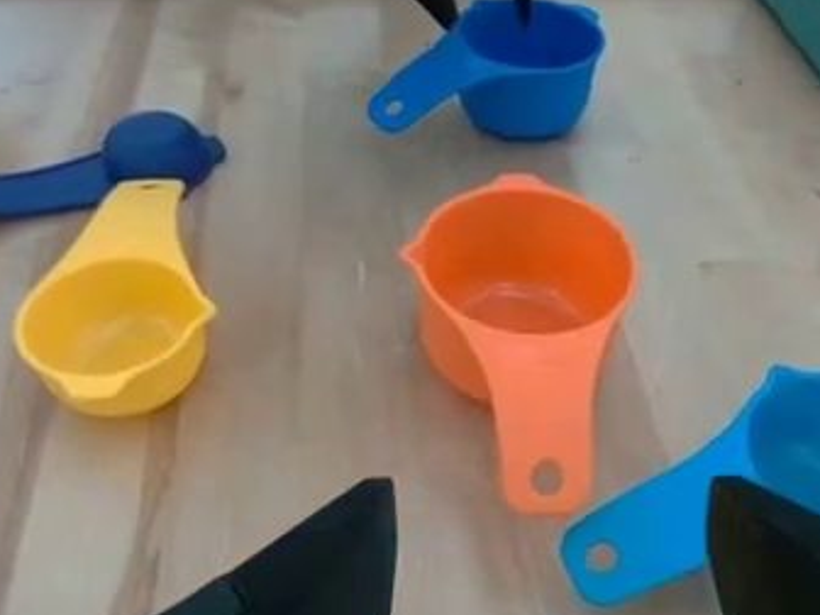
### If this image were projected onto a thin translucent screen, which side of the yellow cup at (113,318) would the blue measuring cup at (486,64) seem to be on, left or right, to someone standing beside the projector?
Right.

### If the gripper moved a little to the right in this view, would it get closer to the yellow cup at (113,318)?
No.

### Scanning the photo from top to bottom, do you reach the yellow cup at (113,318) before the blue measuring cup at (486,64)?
No.

